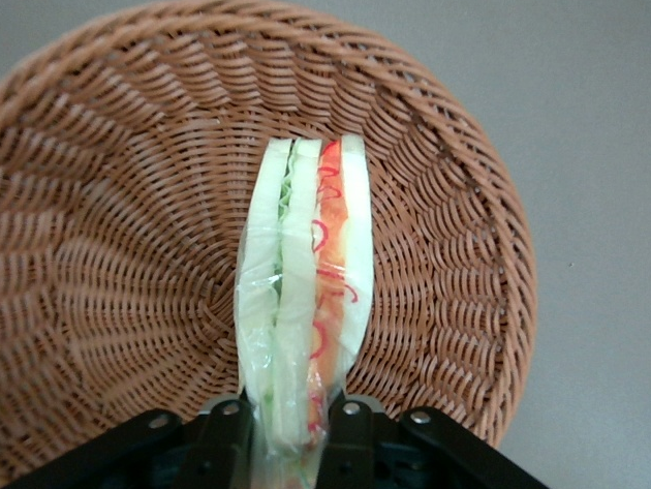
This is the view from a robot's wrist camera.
What's the camera's distance to the surface at column 278, row 191? Answer in a sentence.
=> The image puts the surface at column 278, row 191 at a depth of 16.3 cm.
Distance, the surface at column 256, row 459 to the sandwich at column 305, row 307? Answer in a sentence.
=> The vector from the surface at column 256, row 459 to the sandwich at column 305, row 307 has a length of 5.1 cm.
